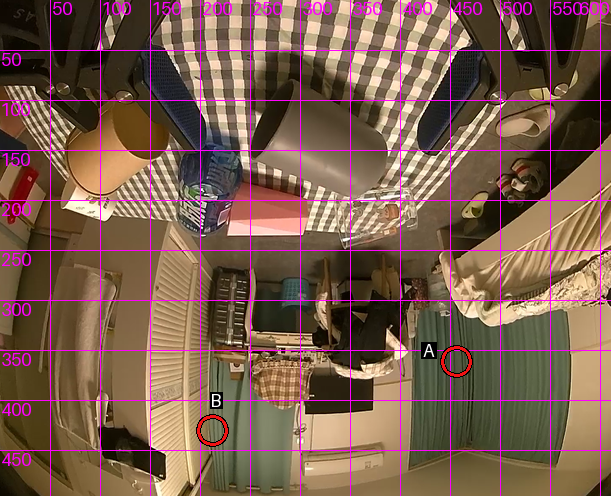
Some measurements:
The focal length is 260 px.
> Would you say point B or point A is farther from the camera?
Point A.
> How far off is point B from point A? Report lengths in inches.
119.3 inches.
